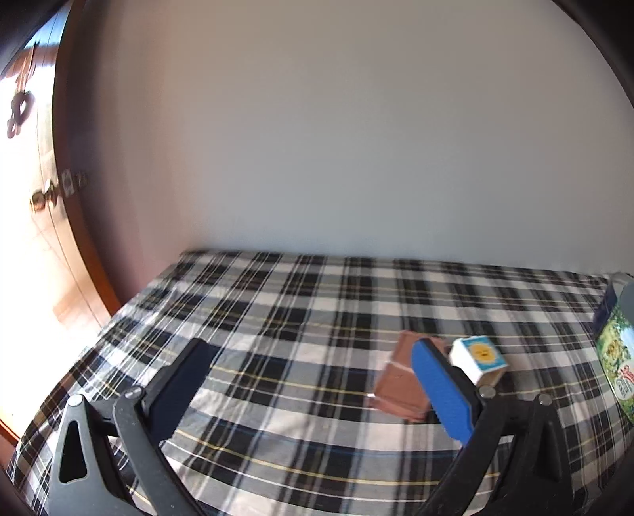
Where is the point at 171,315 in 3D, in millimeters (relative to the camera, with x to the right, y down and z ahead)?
(-166, 53, 253)

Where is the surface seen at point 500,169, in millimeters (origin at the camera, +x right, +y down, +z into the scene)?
(258, -138, 230)

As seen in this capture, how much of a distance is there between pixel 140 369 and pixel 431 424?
10.13 inches

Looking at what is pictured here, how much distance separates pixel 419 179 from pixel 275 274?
22.8 cm

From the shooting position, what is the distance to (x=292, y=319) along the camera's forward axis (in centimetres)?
24.2

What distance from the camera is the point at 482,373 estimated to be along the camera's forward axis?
0.400 ft

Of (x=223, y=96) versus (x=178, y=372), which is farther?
(x=223, y=96)

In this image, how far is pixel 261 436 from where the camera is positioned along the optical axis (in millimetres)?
136

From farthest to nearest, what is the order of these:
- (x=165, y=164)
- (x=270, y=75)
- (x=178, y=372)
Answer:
1. (x=165, y=164)
2. (x=270, y=75)
3. (x=178, y=372)

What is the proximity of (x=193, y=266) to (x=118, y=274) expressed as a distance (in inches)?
16.20

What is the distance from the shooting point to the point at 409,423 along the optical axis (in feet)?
0.440

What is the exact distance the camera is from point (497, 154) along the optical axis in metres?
0.222

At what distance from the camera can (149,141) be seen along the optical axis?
32.4 cm

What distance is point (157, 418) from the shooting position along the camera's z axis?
56 mm

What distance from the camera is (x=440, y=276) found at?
0.285 meters

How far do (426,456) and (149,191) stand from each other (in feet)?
1.792

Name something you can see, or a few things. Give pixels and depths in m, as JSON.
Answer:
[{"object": "brown box", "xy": [400, 381], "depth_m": 0.148}]

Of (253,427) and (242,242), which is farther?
(242,242)
